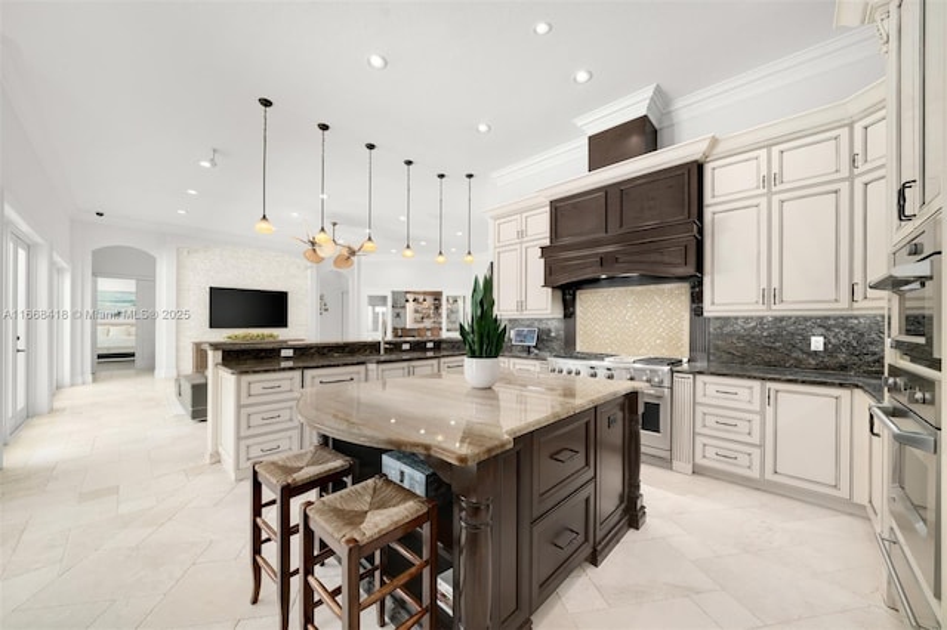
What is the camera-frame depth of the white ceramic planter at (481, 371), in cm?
182.7
